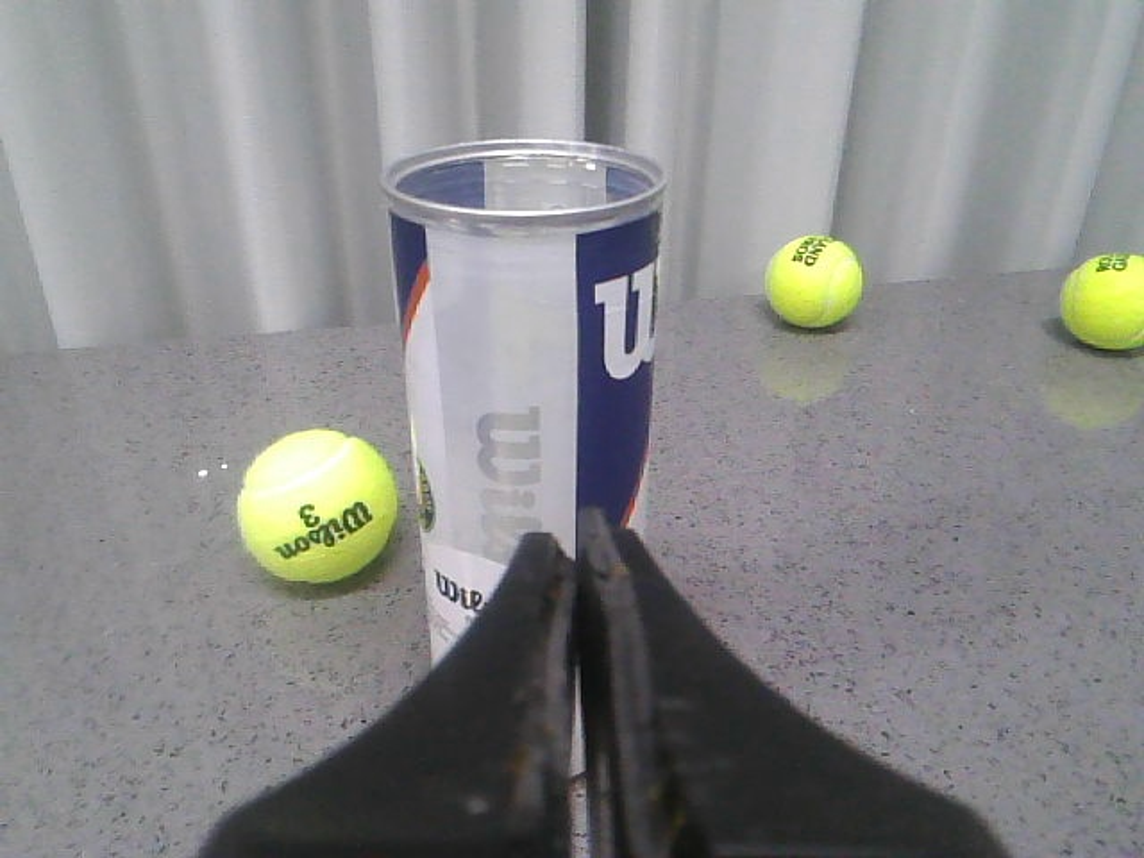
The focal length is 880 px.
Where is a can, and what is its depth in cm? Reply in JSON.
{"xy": [526, 240], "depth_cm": 20.7}
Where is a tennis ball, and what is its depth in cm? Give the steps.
Position in the image: (319, 490)
Opposite edges: (236, 505), (397, 505)
Apparent span = 397 - 236 = 161 px
True span ≈ 6.6 cm
Distance from the camera = focal length · true span / apparent span = 880 · 6.6 / 161 = 36.1 cm
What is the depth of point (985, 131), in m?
0.700
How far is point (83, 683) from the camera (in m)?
0.347
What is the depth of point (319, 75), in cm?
58.2
